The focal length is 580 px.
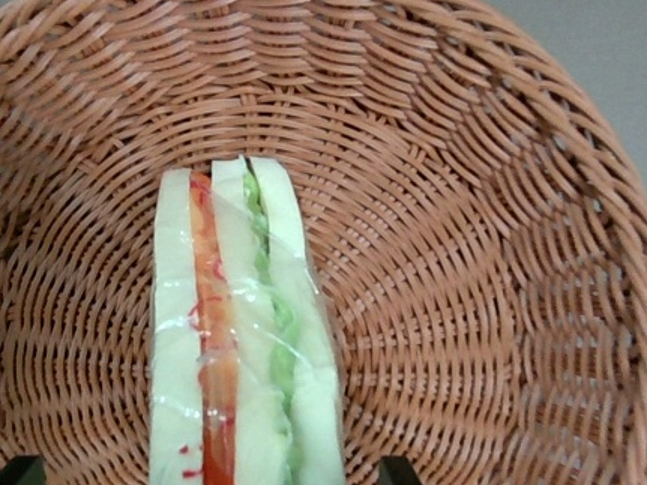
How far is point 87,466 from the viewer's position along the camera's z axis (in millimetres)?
232

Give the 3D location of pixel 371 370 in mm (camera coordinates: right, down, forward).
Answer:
(19, 52, 235)

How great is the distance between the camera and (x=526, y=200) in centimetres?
21.8

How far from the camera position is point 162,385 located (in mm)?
143

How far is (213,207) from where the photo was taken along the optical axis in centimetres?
18.5

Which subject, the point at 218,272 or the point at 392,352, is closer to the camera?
the point at 218,272

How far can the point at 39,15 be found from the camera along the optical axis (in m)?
0.189

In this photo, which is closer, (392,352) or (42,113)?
(42,113)

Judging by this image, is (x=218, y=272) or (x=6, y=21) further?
(x=6, y=21)

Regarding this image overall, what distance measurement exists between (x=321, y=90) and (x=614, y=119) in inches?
4.76

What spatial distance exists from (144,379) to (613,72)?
229 millimetres

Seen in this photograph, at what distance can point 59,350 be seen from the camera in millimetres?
231

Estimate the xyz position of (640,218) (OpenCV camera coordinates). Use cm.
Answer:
(10.2, -0.7, 19.6)

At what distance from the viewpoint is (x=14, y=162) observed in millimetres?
215

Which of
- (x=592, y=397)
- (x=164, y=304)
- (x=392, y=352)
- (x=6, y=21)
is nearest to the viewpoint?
(x=164, y=304)

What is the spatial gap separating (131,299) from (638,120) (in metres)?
0.220

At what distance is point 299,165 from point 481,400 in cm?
11.9

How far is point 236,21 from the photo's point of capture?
20.8 cm

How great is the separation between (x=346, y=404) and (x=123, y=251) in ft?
0.360

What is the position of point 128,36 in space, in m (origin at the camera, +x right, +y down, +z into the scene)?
(-0.069, -0.072, 0.205)

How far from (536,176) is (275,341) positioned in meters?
0.115

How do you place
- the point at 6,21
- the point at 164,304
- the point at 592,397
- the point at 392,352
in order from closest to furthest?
1. the point at 164,304
2. the point at 6,21
3. the point at 592,397
4. the point at 392,352

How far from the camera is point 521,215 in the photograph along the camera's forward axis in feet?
0.730
